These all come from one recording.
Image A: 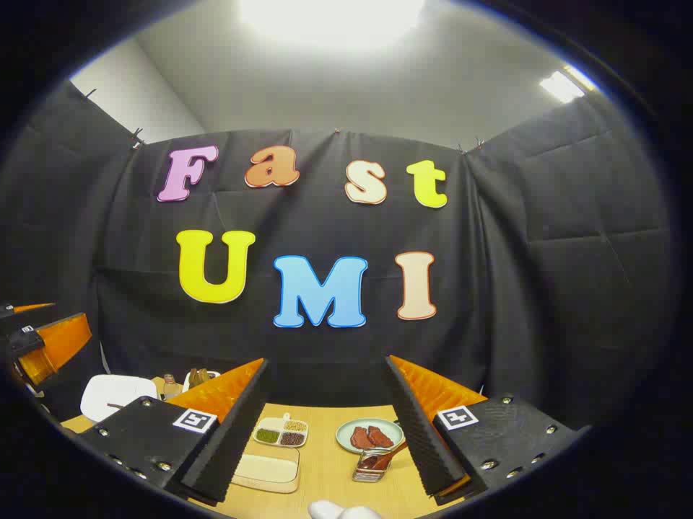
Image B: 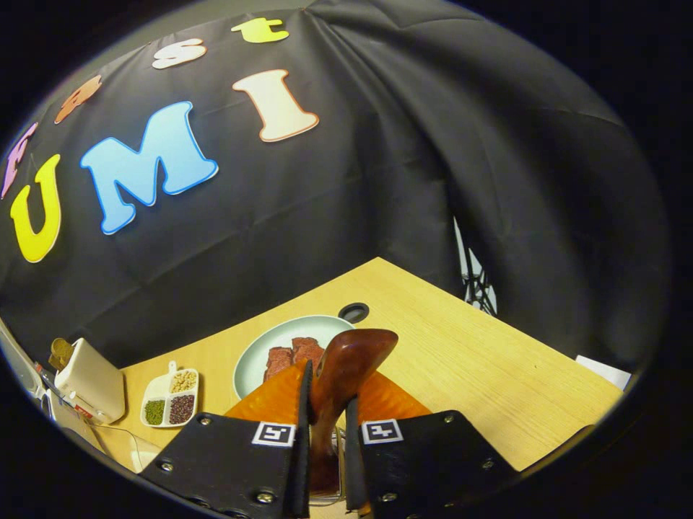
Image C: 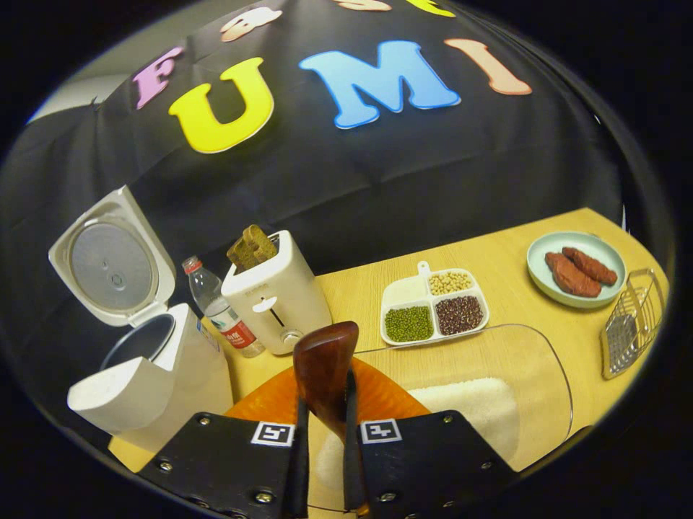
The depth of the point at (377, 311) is 14.8 inches.
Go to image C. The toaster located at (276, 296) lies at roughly 12.1 inches from the camera.
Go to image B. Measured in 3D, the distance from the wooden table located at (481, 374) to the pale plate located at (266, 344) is 11.8 inches.
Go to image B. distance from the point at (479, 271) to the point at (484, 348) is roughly 21.3 inches
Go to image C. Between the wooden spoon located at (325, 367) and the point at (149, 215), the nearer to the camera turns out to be the wooden spoon located at (325, 367).
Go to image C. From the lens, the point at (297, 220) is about 21.9 inches away.
